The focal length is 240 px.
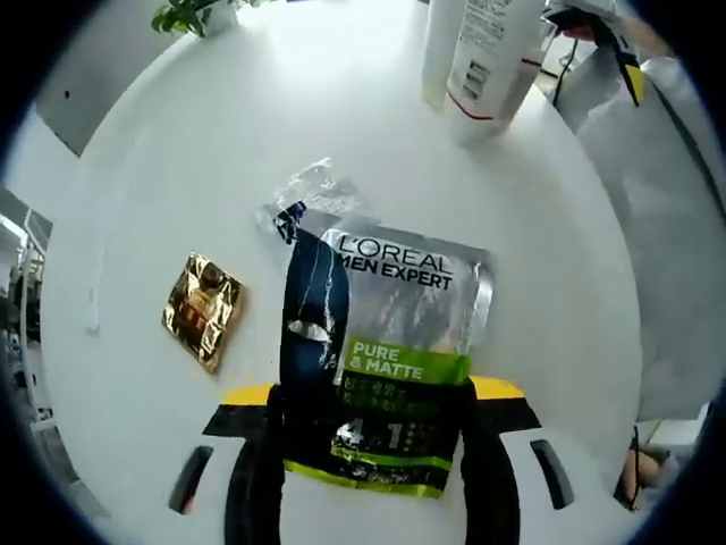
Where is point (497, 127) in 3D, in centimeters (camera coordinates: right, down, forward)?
(10.3, -11.5, 14.6)

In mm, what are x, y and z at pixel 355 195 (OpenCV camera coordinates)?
(-8, -49, 148)

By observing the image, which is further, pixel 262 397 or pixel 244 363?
pixel 244 363

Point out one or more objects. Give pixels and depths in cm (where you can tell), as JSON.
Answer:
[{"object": "gold sachet", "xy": [204, 309], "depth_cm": 12.9}, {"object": "white round table", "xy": [545, 284], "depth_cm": 13.2}, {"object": "potted plant", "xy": [192, 13]}, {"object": "clear crinkled sachet", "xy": [314, 191]}]

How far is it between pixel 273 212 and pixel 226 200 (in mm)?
46

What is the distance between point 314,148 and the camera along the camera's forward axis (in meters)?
0.159

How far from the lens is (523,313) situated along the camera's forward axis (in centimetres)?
12.7

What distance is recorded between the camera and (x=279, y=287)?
13.4 centimetres

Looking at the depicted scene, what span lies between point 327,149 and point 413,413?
0.573ft

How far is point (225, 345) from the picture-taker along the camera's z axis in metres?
0.125

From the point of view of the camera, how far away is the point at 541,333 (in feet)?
0.407

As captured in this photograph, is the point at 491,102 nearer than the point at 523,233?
Yes

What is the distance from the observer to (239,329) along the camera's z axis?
0.128 metres

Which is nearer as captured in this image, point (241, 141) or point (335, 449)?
point (335, 449)

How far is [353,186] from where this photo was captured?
0.149m

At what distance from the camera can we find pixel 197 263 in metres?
0.137

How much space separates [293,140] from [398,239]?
0.382 ft

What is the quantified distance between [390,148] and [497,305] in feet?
0.423
